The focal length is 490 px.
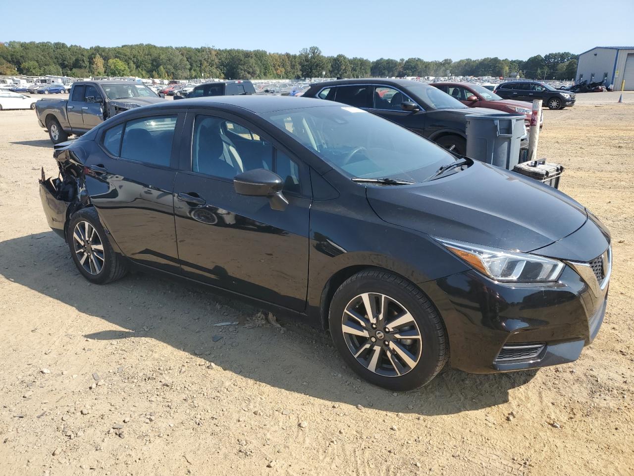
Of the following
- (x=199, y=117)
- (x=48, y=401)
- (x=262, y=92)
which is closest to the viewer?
(x=48, y=401)

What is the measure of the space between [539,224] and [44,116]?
1579 cm

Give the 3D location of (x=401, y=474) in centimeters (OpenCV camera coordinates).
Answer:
(42, 117, 241)

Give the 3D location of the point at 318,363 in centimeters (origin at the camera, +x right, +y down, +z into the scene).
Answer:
(1, 87, 337)

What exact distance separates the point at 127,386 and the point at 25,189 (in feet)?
23.4

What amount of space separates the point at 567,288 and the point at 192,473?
85.3 inches

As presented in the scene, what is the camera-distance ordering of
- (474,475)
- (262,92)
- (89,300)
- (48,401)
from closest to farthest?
(474,475)
(48,401)
(89,300)
(262,92)

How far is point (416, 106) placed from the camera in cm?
906

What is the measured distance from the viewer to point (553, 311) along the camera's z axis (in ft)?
8.51

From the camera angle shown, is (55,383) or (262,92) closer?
(55,383)

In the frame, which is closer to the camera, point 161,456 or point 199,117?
point 161,456

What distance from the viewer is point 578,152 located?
37.8 ft

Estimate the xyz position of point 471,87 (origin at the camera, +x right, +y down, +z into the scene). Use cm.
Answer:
(437, -427, 1384)

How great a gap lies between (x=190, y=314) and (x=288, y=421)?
1.66m

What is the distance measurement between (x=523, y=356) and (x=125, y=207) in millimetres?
3269

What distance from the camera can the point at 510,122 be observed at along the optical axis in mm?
5590

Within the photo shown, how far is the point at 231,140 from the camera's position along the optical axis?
3.64 metres

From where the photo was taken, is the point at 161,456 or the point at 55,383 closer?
the point at 161,456

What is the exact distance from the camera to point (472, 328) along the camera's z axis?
2.61 m

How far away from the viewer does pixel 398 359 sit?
9.55 feet

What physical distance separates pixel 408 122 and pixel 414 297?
6933 millimetres

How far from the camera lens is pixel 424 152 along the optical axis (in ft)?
12.7

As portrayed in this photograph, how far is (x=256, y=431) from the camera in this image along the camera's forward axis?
2748 millimetres
